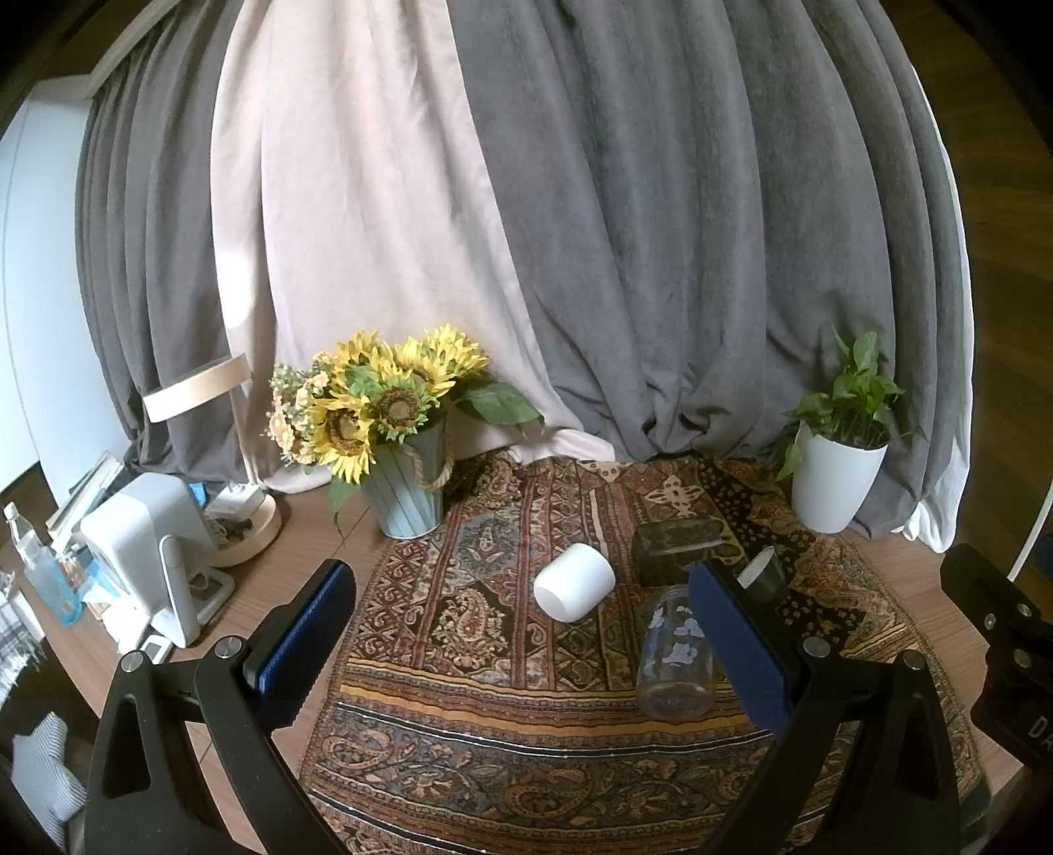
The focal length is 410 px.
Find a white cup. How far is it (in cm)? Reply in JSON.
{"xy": [568, 589], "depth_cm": 37.9}
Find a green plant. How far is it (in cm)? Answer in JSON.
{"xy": [853, 414], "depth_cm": 40.9}
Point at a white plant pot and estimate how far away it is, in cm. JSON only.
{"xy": [835, 476], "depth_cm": 40.6}
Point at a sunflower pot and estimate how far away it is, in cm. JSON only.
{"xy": [407, 512], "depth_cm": 52.0}
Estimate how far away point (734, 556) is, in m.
0.45
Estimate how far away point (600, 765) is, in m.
0.25
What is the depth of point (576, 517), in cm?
56.5
